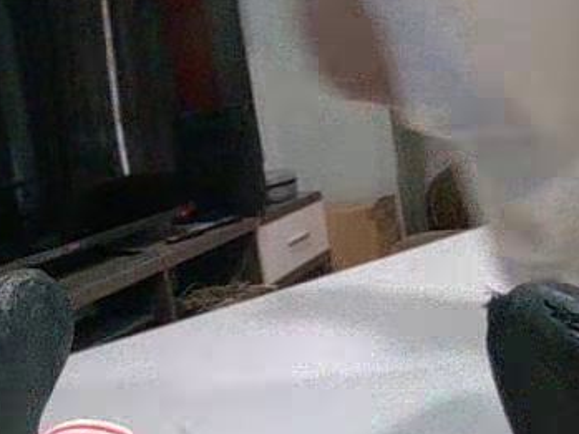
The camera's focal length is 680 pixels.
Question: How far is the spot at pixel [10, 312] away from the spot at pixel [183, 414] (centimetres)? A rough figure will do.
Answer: 44

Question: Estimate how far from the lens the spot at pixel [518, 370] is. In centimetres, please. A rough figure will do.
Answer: 9

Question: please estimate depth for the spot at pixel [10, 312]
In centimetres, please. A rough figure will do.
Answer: 8

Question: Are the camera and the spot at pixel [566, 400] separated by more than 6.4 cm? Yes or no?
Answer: yes

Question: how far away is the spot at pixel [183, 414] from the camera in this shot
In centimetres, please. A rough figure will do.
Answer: 49

